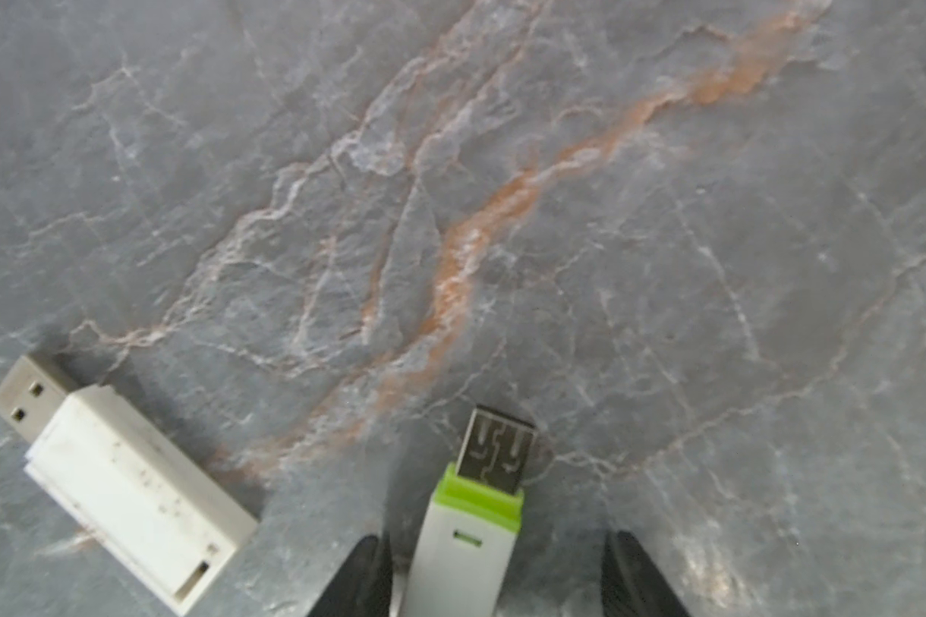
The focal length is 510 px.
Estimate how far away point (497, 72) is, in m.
0.093
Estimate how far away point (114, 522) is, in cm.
9.5
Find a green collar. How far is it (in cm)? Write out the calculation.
Location: (481, 498)
Opposite edges: (441, 481), (521, 513)
Apparent size = sqrt((521 - 441)^2 + (513 - 481)^2) = 86 px
True size ≈ 1.5 cm
Distance from the camera = focal length * true size / apparent size = 510 * 1.5 / 86 = 8.9 cm
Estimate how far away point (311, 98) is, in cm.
9.5
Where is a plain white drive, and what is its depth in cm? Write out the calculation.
Location: (127, 486)
Opposite edges: (7, 374), (220, 570)
Apparent size = sqrt((220 - 7)^2 + (570 - 374)^2) = 289 px
True size ≈ 5.4 cm
Distance from the camera = focal length * true size / apparent size = 510 * 5.4 / 289 = 9.5 cm
